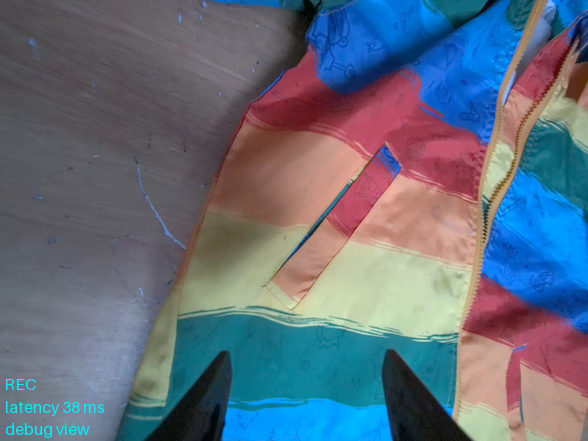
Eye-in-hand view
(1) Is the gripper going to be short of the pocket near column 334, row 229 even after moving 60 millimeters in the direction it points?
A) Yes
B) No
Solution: A)
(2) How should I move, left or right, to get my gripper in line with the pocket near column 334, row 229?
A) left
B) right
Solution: B)
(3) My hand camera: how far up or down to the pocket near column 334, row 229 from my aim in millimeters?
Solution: 2 millimeters up
